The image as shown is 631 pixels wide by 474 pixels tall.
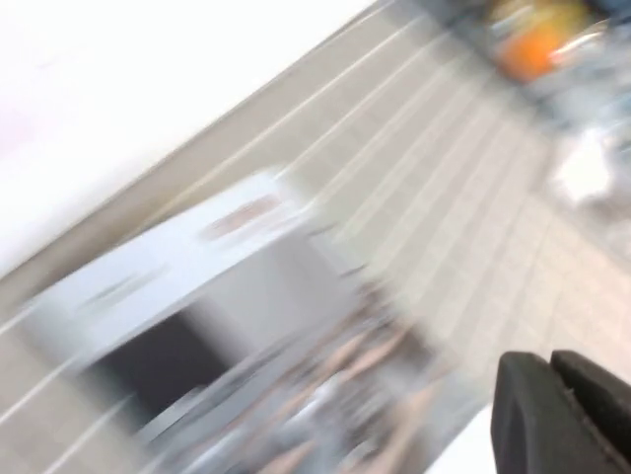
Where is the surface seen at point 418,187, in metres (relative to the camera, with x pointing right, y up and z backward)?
(0.108, 0.056, -0.628)

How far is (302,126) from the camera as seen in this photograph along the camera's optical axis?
59.8 cm

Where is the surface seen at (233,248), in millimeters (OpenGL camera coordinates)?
(-67, -7, -469)

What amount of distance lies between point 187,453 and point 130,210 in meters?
0.19

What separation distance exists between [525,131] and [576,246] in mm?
175

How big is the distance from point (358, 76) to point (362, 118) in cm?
7.2

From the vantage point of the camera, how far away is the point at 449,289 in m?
0.56

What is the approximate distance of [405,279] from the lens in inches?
21.43

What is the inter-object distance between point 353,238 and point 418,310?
3.45 inches

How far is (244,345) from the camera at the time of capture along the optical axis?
1.379 ft

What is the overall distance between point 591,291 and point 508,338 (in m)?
0.16

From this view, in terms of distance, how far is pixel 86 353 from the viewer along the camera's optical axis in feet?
1.23

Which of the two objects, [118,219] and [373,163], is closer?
[118,219]

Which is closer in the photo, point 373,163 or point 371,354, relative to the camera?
point 371,354

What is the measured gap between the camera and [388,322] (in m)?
0.51

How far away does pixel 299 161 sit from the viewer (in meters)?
0.57

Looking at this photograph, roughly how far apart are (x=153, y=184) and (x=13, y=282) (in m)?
0.13

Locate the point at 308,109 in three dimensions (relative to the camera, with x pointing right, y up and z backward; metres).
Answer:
(-0.009, 0.136, -0.618)

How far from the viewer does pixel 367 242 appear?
55.0 centimetres

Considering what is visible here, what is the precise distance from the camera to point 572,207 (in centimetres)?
72.8

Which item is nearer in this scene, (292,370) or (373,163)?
(292,370)
